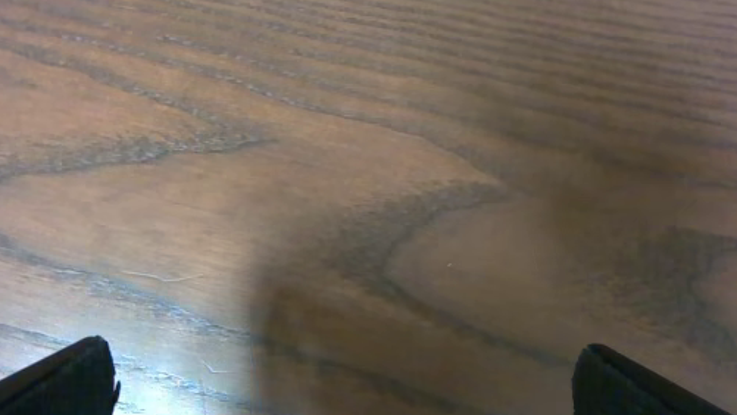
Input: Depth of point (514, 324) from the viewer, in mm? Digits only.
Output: 150
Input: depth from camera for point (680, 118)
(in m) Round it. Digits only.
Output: 0.17
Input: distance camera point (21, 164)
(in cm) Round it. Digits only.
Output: 15
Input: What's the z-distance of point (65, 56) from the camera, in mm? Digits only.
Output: 163
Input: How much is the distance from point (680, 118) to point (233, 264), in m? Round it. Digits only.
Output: 0.16
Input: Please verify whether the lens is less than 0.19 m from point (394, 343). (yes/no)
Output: Yes
